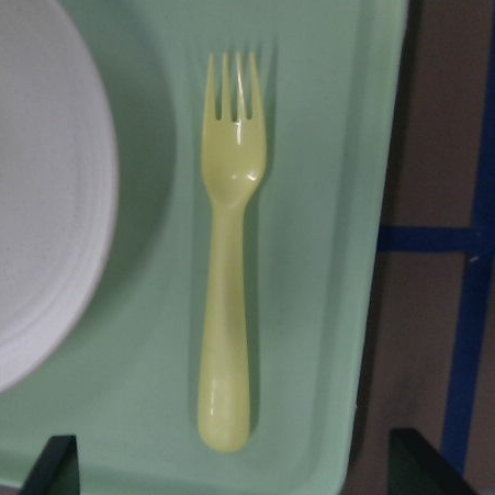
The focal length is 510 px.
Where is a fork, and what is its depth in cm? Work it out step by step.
Position in the image: (232, 137)
Opposite edges: (229, 451), (235, 56)
Apparent size = sqrt((235 - 229)^2 + (451 - 56)^2) = 395 px
Actual size: about 15.6 cm
Distance from the camera = focal length * actual size / apparent size = 510 * 15.6 / 395 = 20.1 cm
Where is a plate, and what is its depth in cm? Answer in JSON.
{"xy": [27, 149], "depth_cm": 21.3}
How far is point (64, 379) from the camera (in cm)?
22.5
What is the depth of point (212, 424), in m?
0.21
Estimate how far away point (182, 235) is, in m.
0.21
